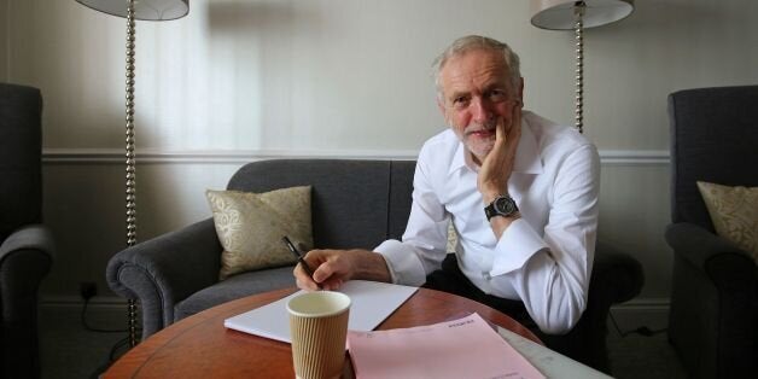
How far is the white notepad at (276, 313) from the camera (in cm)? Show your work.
Endpoints: (224, 320), (416, 291)
Actual size: about 32.3 cm
Size in the image = sqrt((416 - 224)^2 + (320 - 291)^2) = 194 px
Focal length: about 450 px
Depth = focal length * actual size / size in the image = 450 * 32.3 / 194 = 74.9 cm
